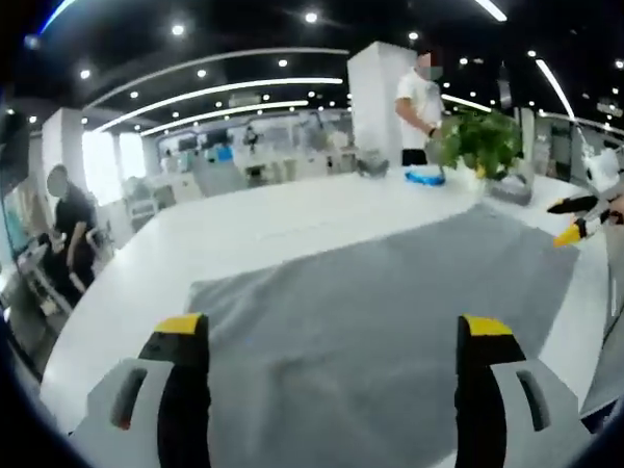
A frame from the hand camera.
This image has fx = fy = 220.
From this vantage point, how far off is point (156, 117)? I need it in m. 4.087 meters
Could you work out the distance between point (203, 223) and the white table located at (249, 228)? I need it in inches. 8.6 inches
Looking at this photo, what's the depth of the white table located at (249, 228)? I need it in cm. 56.7 centimeters
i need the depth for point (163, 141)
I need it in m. 4.530 meters
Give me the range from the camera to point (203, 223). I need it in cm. 66.8 centimeters
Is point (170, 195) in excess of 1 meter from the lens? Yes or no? yes
